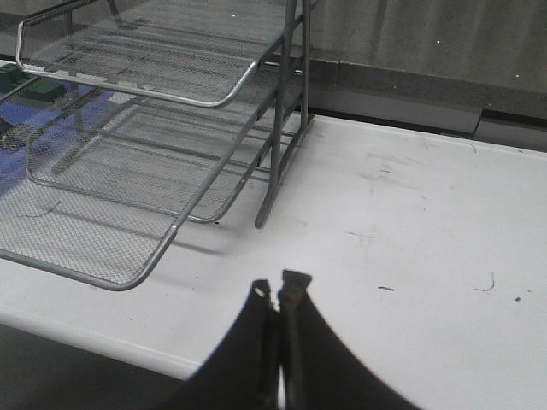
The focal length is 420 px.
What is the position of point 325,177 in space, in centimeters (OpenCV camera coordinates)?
(7.4, -2.4, 57.4)

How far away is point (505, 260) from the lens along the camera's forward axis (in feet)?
1.521

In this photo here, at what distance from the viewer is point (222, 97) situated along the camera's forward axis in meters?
0.390

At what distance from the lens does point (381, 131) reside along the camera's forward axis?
67.4 cm

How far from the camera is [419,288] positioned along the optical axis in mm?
428

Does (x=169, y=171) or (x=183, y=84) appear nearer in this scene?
(x=183, y=84)

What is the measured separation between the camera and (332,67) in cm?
65.5

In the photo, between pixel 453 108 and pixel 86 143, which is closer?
pixel 86 143

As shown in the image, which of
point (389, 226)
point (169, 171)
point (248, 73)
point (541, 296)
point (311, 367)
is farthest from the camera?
point (169, 171)

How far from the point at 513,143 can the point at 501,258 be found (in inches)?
10.60

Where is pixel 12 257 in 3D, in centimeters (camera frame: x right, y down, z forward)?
(-20.3, 4.9, 33.3)

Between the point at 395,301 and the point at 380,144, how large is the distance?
29.7 centimetres

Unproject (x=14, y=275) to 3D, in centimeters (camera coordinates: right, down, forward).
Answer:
(-25.2, 7.9, 41.8)

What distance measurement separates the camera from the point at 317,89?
2.254ft

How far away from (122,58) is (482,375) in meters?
0.466

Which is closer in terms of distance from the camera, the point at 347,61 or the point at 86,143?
the point at 86,143

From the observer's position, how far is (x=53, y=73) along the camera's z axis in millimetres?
428

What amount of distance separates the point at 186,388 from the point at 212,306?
0.343 metres

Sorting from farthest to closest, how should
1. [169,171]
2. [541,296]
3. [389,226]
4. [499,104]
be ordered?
[499,104], [169,171], [389,226], [541,296]

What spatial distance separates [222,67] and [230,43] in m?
0.081

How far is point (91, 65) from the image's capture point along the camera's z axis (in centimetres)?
44.4

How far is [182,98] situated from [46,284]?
22.3 cm

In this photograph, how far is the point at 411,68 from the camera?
633mm
